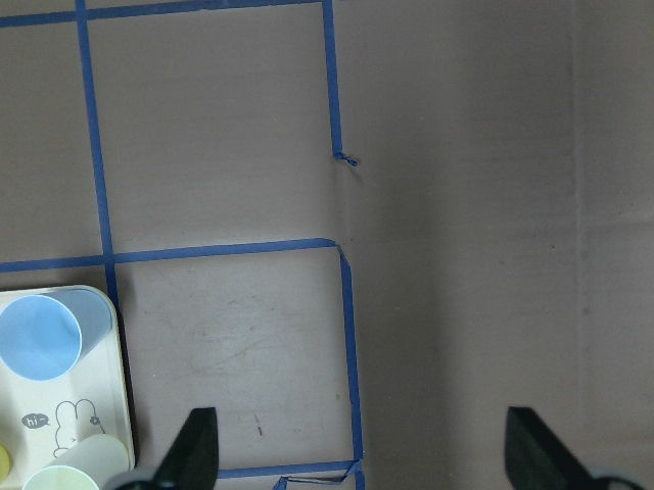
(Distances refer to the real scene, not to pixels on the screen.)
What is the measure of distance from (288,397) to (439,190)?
0.27m

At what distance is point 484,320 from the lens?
0.49 metres

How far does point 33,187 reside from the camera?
477mm

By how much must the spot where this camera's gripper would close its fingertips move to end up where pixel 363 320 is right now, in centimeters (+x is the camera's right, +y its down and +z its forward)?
(2.2, 1.8, 33.0)

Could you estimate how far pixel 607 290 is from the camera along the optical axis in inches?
19.24

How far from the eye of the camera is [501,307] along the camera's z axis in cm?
49.0

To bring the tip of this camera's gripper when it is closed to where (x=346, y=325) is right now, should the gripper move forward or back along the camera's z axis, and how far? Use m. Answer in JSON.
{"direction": "forward", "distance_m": 0.331}

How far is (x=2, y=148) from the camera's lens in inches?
18.60

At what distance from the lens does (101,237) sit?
482 millimetres

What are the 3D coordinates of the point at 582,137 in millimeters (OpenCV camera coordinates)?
(254, -110, 474)

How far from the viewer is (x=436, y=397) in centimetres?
49.8

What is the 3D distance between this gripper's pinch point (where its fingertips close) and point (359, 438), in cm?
37.2

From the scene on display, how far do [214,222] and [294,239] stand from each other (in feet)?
0.27

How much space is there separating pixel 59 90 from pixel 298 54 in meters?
0.24

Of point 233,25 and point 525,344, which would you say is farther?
point 525,344

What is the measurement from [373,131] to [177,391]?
1.106 feet

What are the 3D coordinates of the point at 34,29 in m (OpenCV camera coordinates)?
(-0.289, -0.214, 0.461)

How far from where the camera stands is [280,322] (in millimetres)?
490

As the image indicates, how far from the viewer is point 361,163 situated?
47.5 cm

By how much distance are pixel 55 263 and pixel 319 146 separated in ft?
0.97

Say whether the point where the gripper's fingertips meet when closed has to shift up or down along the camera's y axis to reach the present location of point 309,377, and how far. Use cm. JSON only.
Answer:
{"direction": "down", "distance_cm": 7.9}

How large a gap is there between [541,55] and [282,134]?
0.874 feet

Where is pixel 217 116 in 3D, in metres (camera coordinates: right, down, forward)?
(-0.111, -0.129, 0.470)

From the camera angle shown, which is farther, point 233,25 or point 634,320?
point 634,320
